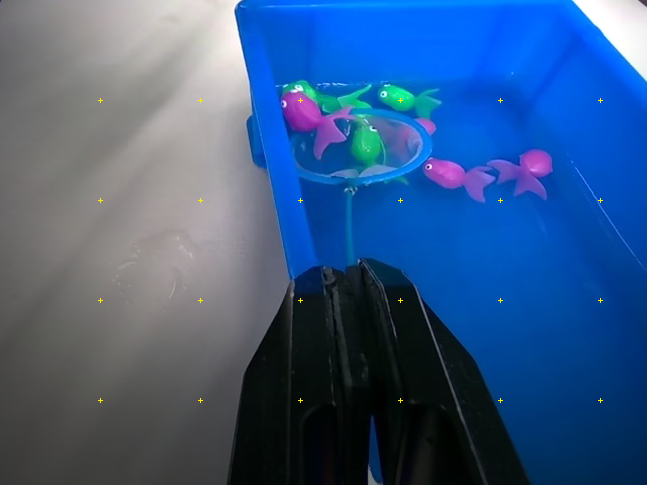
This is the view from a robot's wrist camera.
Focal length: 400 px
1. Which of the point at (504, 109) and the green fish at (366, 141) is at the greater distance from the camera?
I'd go with the point at (504, 109).
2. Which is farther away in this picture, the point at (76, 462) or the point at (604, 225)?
The point at (604, 225) is the more distant one.
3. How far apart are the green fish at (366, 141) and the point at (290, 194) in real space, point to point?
Roughly 8.2 cm.
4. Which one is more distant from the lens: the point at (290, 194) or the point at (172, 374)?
The point at (172, 374) is the farther one.
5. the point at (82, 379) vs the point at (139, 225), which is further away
Looks like the point at (139, 225).
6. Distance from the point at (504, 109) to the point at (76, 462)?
Around 29.2 cm.
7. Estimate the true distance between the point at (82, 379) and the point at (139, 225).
They're about 7.8 cm apart.
